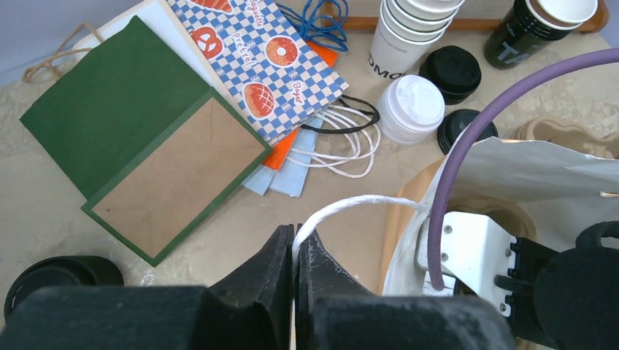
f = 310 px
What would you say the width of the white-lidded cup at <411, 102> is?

9.6 cm

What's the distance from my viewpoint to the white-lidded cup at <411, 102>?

43.0 cm

